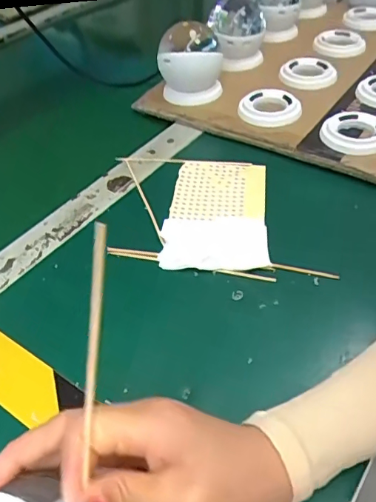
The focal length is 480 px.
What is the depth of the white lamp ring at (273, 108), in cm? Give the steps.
Edges: (237, 109), (302, 109)
Physical span: about 7.5 cm
Span in the image = 302 - 237 = 65 px
Distance = focal length * physical span / span in the image = 480 * 7.5 / 65 = 55.4 cm
